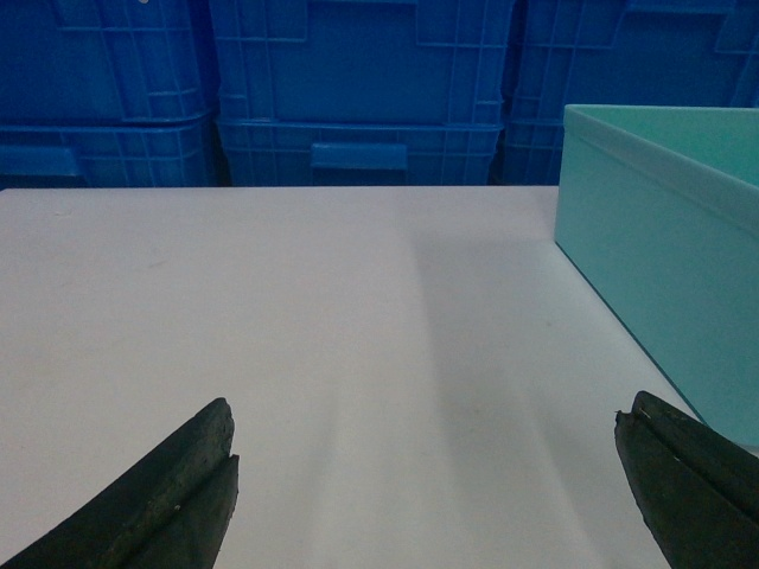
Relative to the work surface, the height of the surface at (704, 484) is 9.6 centimetres.
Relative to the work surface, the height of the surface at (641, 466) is 8.6 centimetres.
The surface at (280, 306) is 0.0 centimetres above the work surface.
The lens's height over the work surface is 16.3 centimetres.
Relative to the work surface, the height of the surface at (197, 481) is 9.2 centimetres.
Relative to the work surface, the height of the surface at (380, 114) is 6.2 centimetres.
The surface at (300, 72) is 10.2 centimetres above the work surface.
